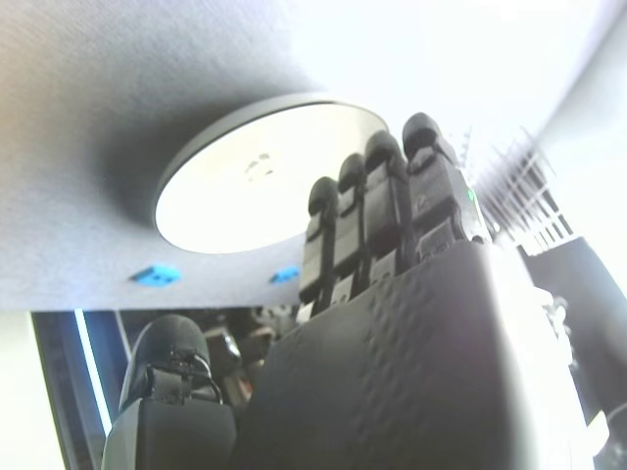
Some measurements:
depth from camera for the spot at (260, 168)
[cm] 25.3
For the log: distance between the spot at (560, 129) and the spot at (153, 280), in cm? 57.6
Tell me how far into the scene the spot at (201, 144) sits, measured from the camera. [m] 0.170
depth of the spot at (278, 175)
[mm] 276
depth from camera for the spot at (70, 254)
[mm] 247
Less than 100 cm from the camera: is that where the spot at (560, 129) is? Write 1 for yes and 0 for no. 1
